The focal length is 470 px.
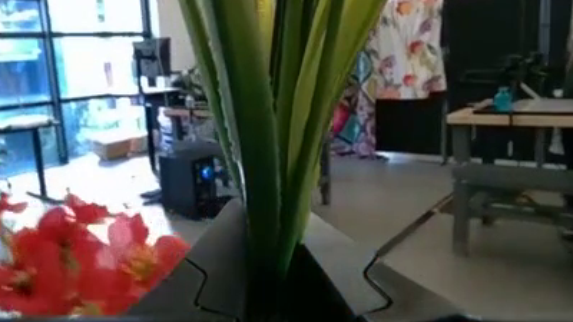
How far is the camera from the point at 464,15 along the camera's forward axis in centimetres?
470.4

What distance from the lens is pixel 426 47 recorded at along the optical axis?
4980 millimetres

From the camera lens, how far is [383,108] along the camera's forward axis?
5.391 m

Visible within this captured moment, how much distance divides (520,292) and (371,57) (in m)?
3.440

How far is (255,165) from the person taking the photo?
0.079 meters

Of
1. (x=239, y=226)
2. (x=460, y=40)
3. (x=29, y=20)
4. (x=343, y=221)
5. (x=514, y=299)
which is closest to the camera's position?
(x=239, y=226)

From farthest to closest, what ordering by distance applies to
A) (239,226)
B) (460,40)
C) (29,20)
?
(460,40)
(29,20)
(239,226)

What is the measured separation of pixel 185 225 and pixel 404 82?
293.6 cm

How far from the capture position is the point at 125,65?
4.922m

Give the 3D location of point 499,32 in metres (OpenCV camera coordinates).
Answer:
(1.960, -1.205, 4.541)

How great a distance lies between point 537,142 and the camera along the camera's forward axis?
9.774ft

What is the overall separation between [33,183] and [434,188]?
3.748 metres

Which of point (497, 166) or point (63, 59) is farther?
point (63, 59)

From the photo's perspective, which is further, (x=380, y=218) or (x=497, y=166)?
(x=380, y=218)

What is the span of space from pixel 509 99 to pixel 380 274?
2.884 metres

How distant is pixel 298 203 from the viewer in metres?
0.089

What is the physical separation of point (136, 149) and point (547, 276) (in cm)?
394.9

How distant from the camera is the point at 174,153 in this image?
3.630 m

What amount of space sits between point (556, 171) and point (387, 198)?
1.596m

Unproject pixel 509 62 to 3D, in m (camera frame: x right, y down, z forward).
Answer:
(1.294, -0.584, 2.877)

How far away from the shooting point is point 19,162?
425.1 cm

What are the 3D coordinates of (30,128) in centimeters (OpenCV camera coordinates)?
(-243.3, -31.1, 414.9)

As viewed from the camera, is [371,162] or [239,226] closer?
[239,226]
